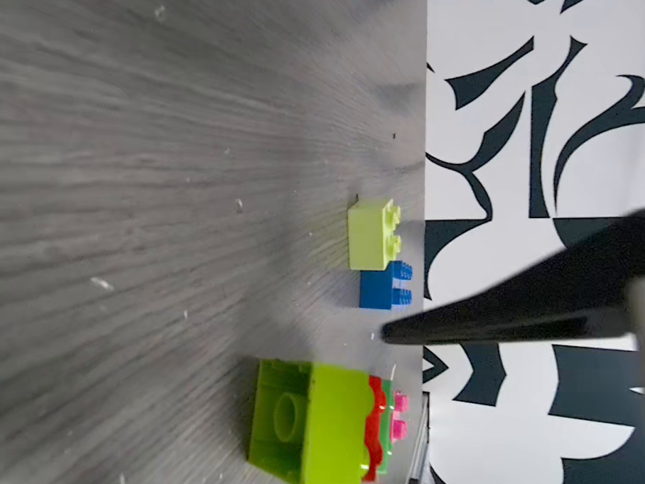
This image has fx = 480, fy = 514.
> Ranking the spot at <34, 323> and the spot at <587, 175> by distance from the camera, which comes out farther?
the spot at <587, 175>
> Ranking the spot at <77, 156> and the spot at <581, 269> by distance from the camera, which comes out farther?
the spot at <581, 269>
> Ranking the spot at <445, 444> and the spot at <134, 61> by distance from the camera, which comes out farther?
the spot at <445, 444>
> Camera distance of the spot at <611, 97> in inches?
27.4 inches
> Distance from the spot at <77, 156> to the spot at <611, 97> in inches?
29.4 inches
